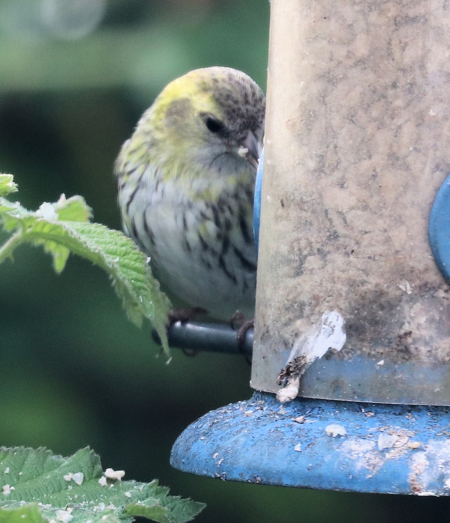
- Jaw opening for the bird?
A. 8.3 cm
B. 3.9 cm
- B. 3.9 cm
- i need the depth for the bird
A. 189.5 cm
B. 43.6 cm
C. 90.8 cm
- B. 43.6 cm
